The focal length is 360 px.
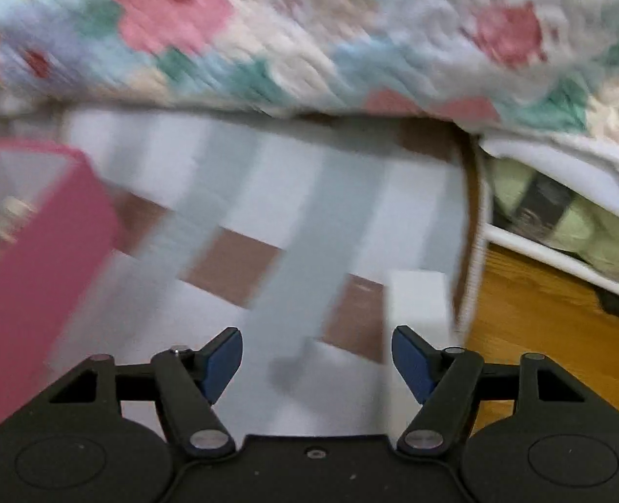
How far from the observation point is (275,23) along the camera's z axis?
24.2 centimetres

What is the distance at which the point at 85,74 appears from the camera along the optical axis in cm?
29.8

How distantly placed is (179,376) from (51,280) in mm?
242

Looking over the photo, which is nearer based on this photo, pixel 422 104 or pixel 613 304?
pixel 422 104

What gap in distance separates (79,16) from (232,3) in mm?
171

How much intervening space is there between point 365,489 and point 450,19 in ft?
0.69

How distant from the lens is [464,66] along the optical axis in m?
0.18

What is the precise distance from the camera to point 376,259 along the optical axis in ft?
1.01

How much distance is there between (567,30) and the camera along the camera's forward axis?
13.1 cm

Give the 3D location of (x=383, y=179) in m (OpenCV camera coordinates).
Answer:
(0.068, -0.066, 0.327)

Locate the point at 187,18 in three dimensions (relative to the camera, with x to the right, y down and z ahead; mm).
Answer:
(-114, -215, 274)

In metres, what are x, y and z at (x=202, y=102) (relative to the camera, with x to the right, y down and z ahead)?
(-0.106, -0.147, 0.329)

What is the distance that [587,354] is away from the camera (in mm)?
250

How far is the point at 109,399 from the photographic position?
65 millimetres

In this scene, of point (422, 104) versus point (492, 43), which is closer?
point (492, 43)

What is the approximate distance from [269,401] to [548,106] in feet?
0.93

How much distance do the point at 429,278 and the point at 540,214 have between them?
0.374 feet

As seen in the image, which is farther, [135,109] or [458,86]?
[135,109]

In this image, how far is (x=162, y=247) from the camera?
0.32 meters

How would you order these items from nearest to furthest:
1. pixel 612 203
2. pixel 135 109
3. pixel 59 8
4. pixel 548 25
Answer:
1. pixel 548 25
2. pixel 612 203
3. pixel 59 8
4. pixel 135 109

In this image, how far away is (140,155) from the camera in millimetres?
373

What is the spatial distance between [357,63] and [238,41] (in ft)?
0.37

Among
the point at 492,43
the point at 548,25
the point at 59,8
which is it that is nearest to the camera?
the point at 548,25
